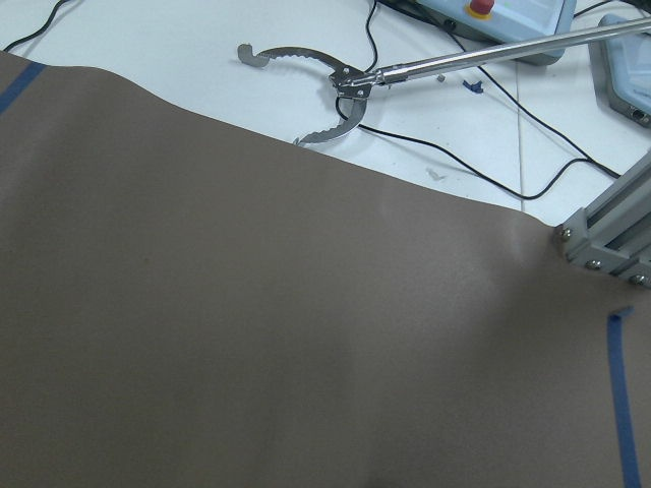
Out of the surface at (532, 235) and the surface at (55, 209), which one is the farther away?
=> the surface at (532, 235)
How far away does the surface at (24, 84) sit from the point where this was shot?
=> 11.7 inches
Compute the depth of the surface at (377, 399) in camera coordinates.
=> 9.5 inches
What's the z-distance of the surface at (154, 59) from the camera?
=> 19.0 inches
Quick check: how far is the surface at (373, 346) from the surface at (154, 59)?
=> 15.4 inches
